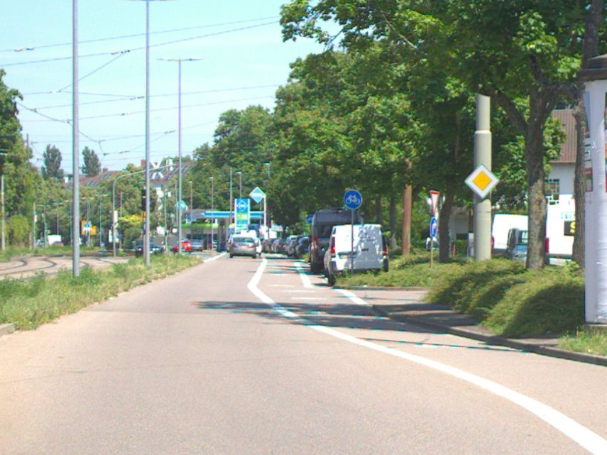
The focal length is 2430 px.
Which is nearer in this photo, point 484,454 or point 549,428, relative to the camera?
point 484,454

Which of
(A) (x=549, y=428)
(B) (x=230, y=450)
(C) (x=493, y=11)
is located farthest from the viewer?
(C) (x=493, y=11)

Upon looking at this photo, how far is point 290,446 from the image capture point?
59.6 ft

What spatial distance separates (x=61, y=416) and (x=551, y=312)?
18.1 m

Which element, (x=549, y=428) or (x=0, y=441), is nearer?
(x=0, y=441)

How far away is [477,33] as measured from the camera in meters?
41.4

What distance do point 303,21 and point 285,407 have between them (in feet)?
92.1

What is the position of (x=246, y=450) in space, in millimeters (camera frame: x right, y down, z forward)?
(-416, 1622, 17815)

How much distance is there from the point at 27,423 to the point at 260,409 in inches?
122

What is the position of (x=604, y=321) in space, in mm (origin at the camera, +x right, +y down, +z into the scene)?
(4589, 1429, 36969)

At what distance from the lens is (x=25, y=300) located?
38.6 meters

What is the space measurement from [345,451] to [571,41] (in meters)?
22.0

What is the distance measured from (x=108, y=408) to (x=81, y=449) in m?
3.88

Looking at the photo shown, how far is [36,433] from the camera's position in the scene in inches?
730

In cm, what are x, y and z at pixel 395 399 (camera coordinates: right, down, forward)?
(89, 166, 2366)

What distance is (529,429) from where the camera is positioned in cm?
2017

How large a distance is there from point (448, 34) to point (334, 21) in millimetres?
4236

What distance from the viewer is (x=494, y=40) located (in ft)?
136

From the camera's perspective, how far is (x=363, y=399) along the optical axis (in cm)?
2360

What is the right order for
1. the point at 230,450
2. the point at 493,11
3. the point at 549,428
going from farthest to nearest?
the point at 493,11 → the point at 549,428 → the point at 230,450

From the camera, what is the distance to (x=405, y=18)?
152 ft

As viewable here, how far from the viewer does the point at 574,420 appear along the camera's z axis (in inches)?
831
